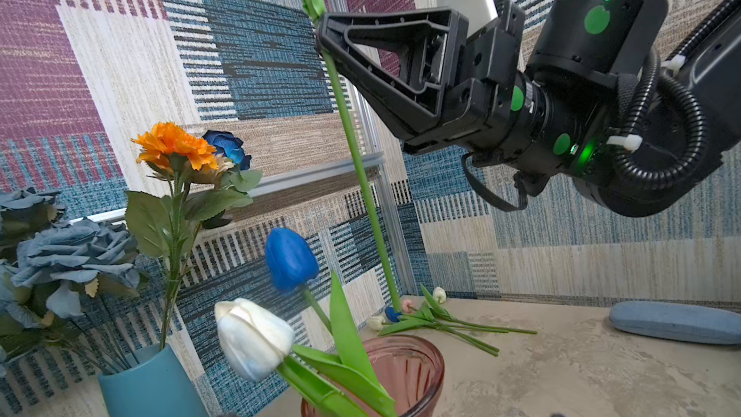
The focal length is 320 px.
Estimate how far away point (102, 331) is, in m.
0.478
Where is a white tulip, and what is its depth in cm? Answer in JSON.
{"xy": [253, 333], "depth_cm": 16.4}
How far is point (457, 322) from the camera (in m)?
0.704
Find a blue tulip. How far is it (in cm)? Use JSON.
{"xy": [291, 261], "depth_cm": 21.6}
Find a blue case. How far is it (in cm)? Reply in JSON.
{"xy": [693, 323], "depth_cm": 45.1}
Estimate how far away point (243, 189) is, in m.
0.489
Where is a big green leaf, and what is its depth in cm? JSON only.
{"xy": [147, 216], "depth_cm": 37.5}
